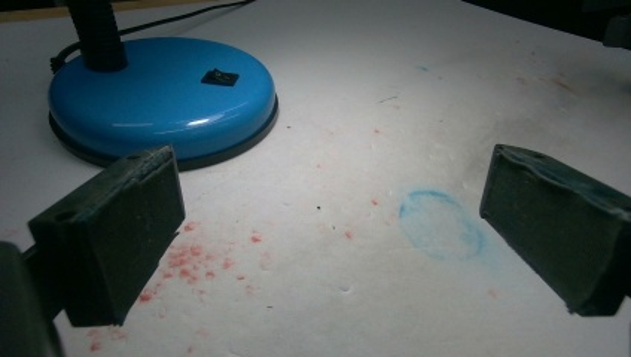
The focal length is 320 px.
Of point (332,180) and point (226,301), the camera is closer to point (226,301).
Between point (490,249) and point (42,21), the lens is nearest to point (490,249).
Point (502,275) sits 0.154m from the camera.
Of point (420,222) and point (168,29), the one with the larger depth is point (168,29).
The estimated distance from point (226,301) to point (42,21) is 0.353m.
